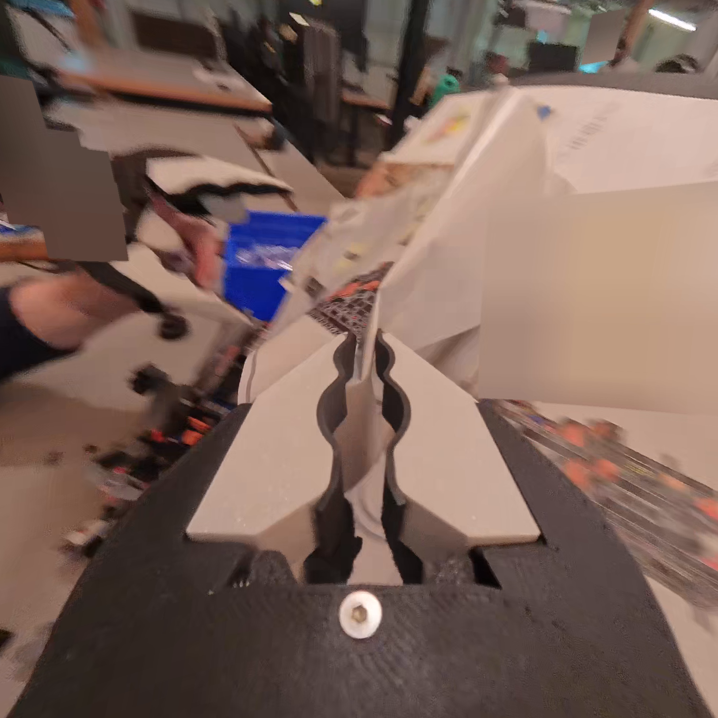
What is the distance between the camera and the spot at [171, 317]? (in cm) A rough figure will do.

54 centimeters.

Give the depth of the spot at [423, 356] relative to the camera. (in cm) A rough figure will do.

23 centimeters.

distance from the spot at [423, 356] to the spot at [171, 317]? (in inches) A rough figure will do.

18 inches.

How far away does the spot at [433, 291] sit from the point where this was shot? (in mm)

175 millimeters.

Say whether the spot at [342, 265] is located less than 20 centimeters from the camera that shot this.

No.

